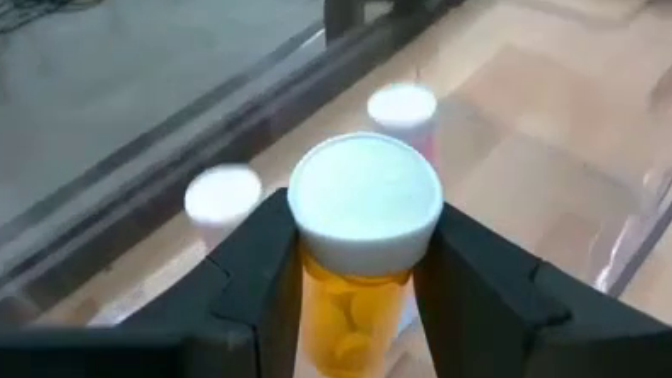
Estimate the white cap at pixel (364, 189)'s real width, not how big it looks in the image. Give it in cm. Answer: 2.4 cm
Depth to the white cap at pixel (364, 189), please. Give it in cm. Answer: 8.8 cm
